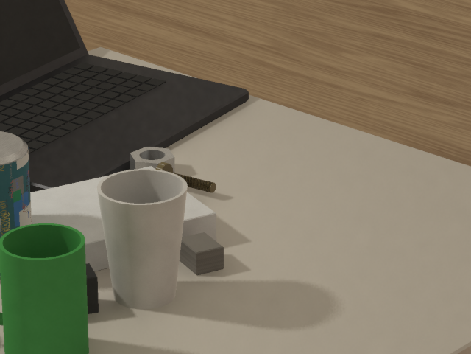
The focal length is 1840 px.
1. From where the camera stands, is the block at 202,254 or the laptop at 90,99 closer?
the block
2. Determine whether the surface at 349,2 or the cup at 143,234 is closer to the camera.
the cup at 143,234
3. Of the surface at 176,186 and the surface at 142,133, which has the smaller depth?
the surface at 176,186
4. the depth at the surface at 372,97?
3.99 meters
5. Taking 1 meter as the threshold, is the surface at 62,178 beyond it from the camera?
yes
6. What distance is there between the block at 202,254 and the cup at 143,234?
0.10 meters
